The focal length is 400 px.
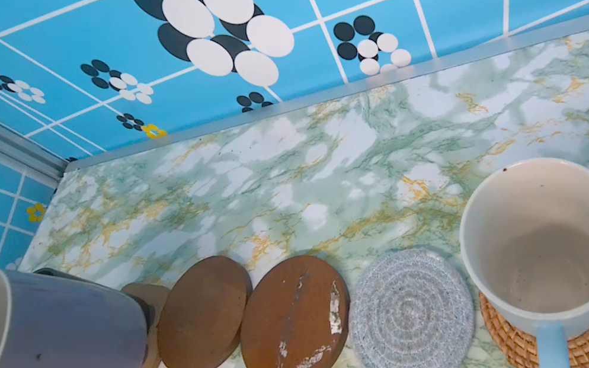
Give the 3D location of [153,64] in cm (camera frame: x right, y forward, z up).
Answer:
(-17.4, 57.7, 14.7)

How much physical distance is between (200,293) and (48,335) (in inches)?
7.00

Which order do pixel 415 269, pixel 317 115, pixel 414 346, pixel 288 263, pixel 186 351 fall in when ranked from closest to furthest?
pixel 414 346 < pixel 415 269 < pixel 288 263 < pixel 186 351 < pixel 317 115

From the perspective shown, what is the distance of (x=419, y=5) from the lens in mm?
406

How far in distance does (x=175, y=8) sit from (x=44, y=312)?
0.337 m

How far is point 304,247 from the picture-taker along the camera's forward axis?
406 mm

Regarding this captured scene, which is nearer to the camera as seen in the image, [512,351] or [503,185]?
[503,185]

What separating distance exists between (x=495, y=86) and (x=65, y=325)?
38.2 centimetres

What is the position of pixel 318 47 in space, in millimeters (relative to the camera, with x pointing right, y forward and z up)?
(34, 485, 156)

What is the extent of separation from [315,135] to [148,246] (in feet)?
0.818

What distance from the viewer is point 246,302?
405 millimetres

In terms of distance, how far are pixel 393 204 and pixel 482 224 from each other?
15.0 centimetres

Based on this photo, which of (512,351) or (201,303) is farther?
(201,303)

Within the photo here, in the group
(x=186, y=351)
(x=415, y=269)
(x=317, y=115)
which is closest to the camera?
(x=415, y=269)

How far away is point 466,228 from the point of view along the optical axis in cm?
20.7

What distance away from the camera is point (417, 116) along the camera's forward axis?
399mm

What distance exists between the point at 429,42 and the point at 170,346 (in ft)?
1.347

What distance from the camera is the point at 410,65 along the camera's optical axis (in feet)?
1.541

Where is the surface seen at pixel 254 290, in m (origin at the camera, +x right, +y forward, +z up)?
(-0.033, 0.403, -0.096)

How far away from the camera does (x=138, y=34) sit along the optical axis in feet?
1.769

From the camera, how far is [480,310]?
28.0 cm

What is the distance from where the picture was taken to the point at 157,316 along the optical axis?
0.471 meters

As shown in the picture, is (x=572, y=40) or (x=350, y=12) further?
(x=350, y=12)
